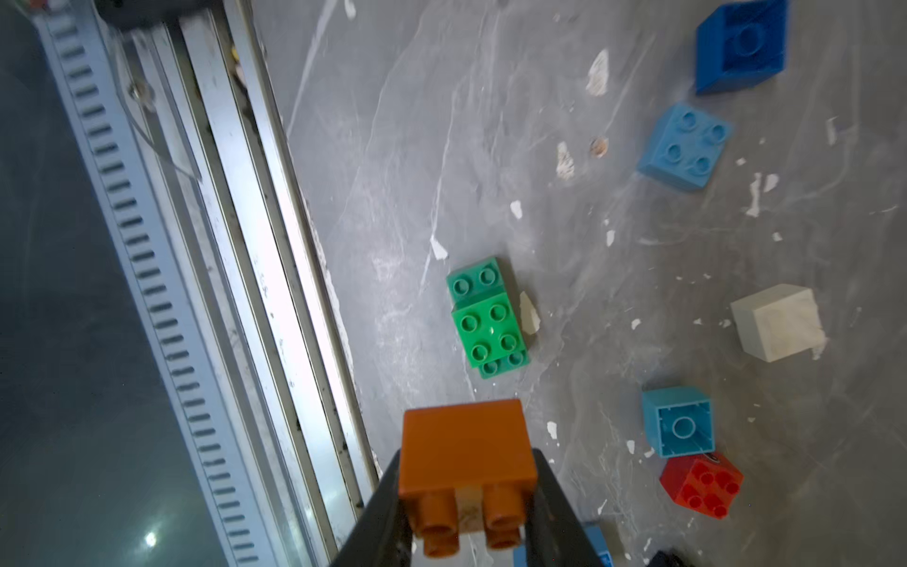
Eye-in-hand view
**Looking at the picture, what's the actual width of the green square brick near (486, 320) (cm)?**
3.3 cm.

